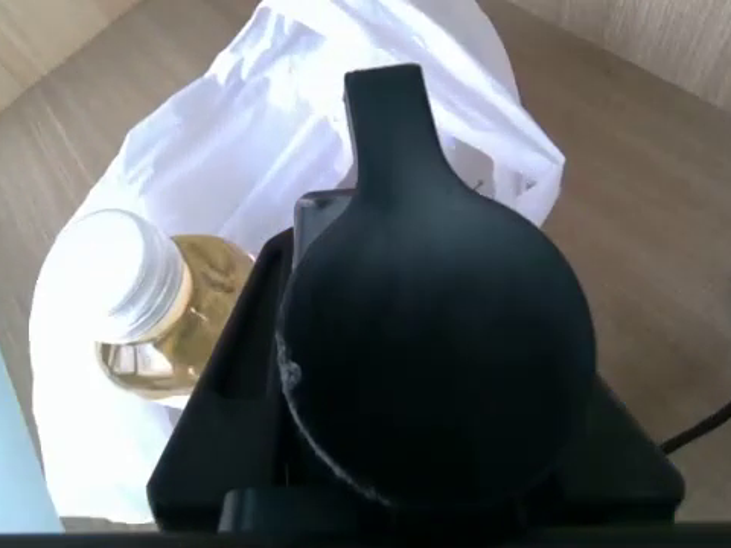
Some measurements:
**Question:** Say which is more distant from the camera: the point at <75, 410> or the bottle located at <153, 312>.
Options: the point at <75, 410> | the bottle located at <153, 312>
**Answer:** the point at <75, 410>

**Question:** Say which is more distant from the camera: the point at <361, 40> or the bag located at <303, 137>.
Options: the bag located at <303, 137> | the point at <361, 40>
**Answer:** the bag located at <303, 137>

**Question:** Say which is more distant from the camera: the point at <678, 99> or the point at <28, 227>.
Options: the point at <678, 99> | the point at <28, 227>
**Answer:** the point at <28, 227>

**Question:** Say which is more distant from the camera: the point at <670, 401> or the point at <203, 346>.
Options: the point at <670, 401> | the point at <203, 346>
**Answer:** the point at <670, 401>

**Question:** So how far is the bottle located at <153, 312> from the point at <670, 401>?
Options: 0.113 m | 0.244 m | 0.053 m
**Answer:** 0.244 m

